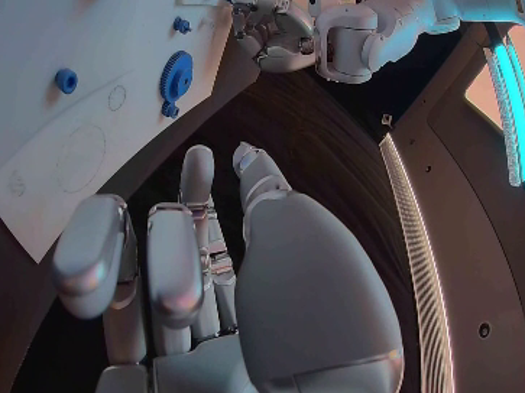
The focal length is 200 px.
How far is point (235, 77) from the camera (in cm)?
49.9
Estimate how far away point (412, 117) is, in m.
2.026
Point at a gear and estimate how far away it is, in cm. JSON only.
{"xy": [177, 74], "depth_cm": 21.9}
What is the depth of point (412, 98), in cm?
214.2
